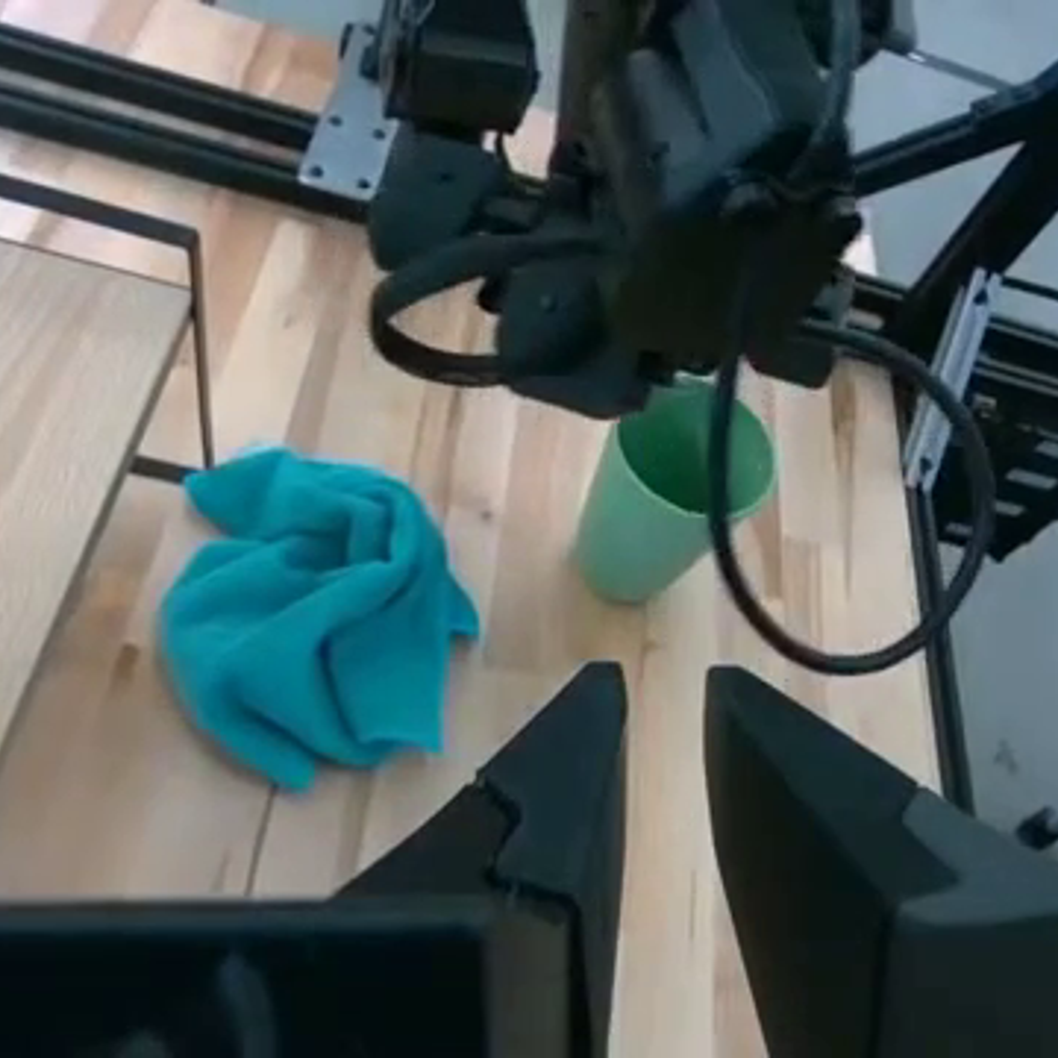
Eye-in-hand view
(1) Someone directly in front of the camera, looking back at it, wants to face the teal cloth @ (x=315, y=606). Should they turn right or left?
Solution: right
(2) If the teal cloth @ (x=315, y=606) were slid straight up to the top edge of the photo, would it still be in the right half?
Solution: no
